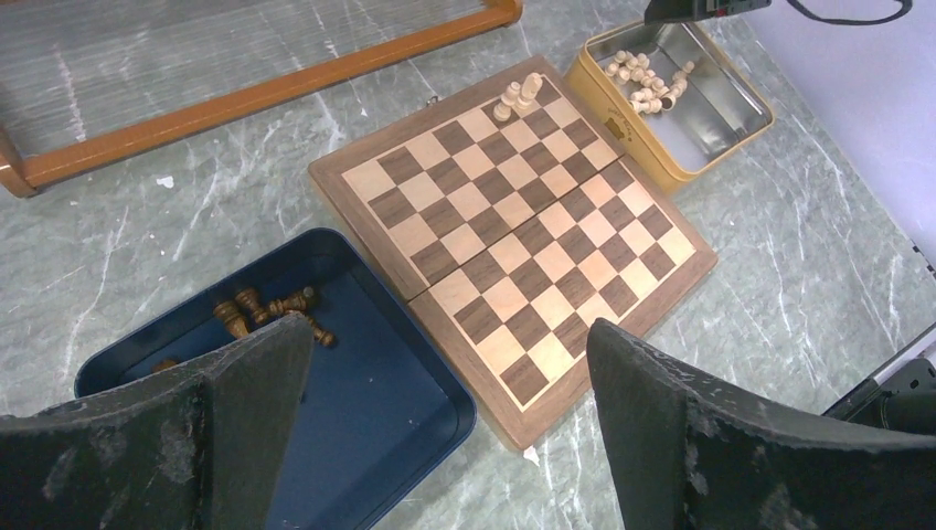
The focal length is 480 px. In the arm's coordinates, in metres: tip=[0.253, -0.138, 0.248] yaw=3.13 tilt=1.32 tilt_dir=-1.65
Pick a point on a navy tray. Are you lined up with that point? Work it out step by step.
Navy tray: at (365, 410)
Going straight down, the gripper lands at: (373, 413)
Gap right in the picture ≈ -0.006 m
Gap up in the picture ≈ 0.002 m
Picture right, in the arm's axes = (cos(yaw), sin(yaw)) = (cos(3.13), sin(3.13)) = (-1.000, 0.012)
Picture up, in the arm's axes = (-sin(yaw), cos(yaw)) = (-0.012, -1.000)
Move = gap right × picture right + gap up × picture up = -0.006 × (-1.000, 0.012) + 0.002 × (-0.012, -1.000) = (0.006, -0.002) m
Goal = tip + move = (0.253, -0.138) + (0.006, -0.002) = (0.259, -0.140) m
Distance to move = √(0.006² + (-0.002)²) = 0.006 m
Lined up (within 0.02 m)? 0.006 < 0.02, so yes
